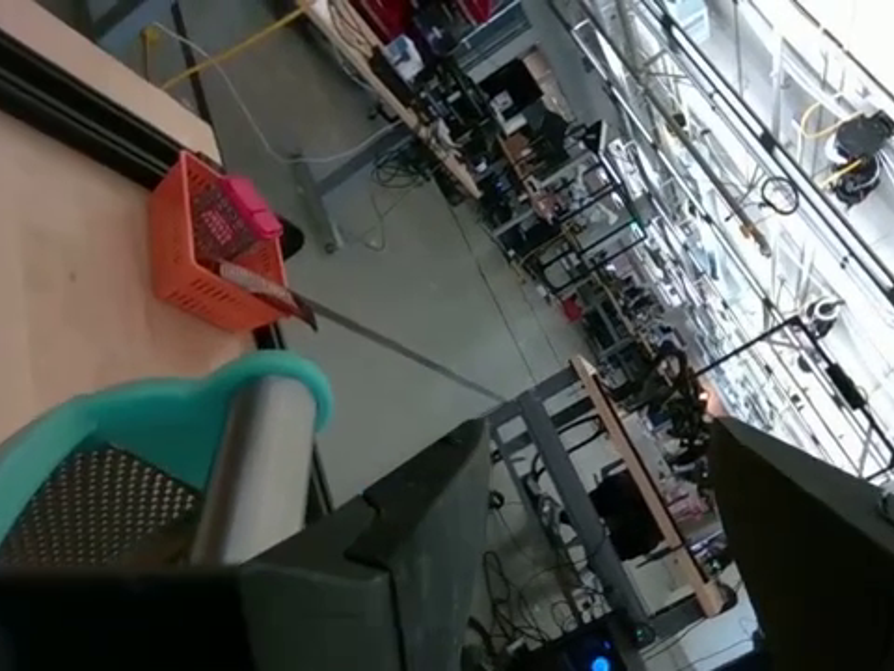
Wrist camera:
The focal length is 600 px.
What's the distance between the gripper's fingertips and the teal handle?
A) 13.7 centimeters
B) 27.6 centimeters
A
